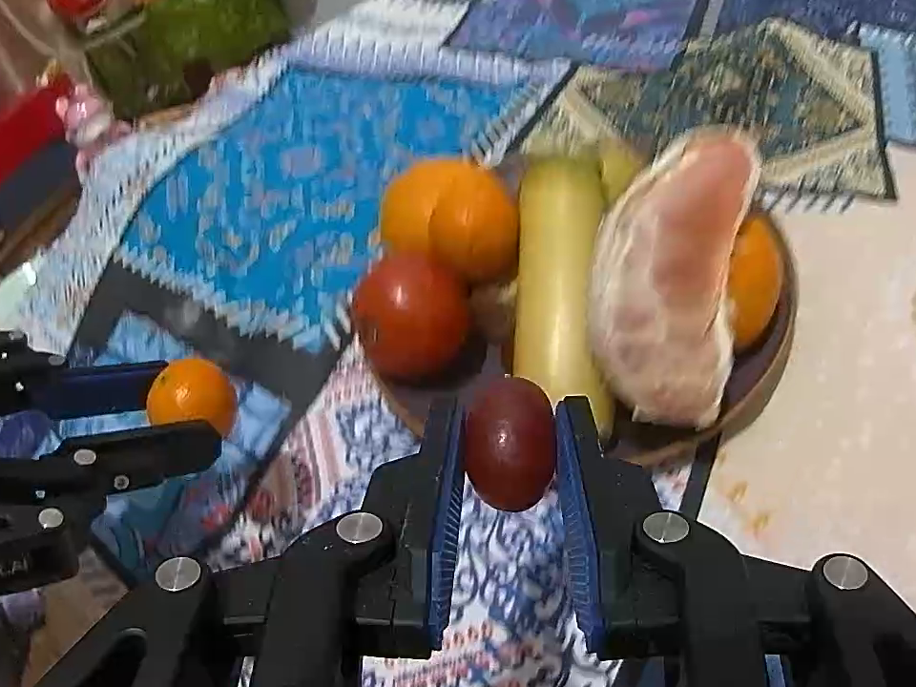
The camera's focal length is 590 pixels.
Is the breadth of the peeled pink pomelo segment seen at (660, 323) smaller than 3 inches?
Yes

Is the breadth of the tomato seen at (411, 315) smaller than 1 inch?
No

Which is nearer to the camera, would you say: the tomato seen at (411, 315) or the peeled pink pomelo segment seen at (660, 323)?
peeled pink pomelo segment

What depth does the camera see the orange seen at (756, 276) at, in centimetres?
19.7

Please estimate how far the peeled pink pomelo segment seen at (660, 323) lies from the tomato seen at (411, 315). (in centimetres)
9.4

